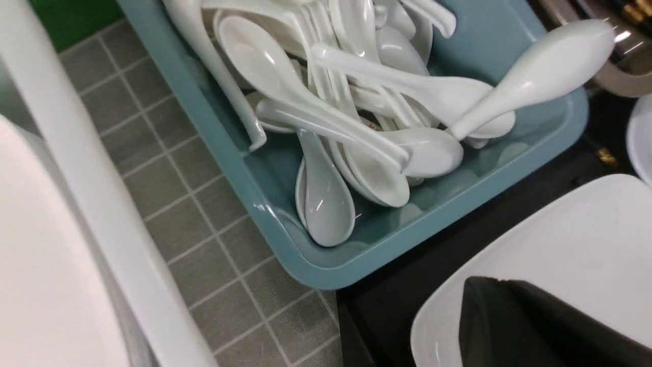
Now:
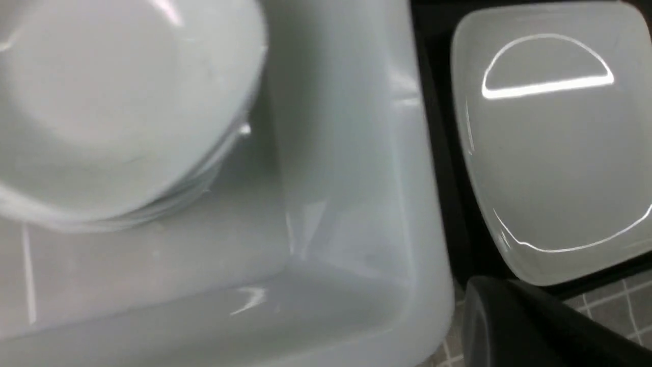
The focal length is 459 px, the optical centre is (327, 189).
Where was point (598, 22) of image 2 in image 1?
[608, 197]
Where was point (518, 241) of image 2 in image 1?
out of view
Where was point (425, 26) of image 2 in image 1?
[405, 299]
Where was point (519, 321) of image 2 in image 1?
on the gripper
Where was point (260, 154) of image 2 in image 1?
out of view
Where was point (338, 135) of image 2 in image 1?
out of view
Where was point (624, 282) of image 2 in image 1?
out of view
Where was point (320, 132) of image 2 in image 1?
out of view
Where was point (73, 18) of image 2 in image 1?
out of view
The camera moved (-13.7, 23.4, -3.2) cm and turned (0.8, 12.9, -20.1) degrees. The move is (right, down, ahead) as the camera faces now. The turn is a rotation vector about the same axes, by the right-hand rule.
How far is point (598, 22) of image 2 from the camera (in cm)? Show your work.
Match in image 1: (608, 197)
Lens distortion: small
Without the rotation = (608, 197) rotated by (-0.8, -12.9, 20.1) degrees = (465, 272)
Parallax in y = 272 - 22 = 250 px
Pixels from centre = 272 - 189 = 83 px
Depth = (focal length * move down - pixels from centre * move ahead) / parallax = (459 * 23.4 - 83 * (-3.2)) / 250 = (10740.6 - (-265.6)) / 250 = 11006.2 / 250 = 44.0 cm
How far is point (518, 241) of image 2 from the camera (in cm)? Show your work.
Match in image 1: out of view, so can't triangulate
Estimated depth ≈ 38.3 cm
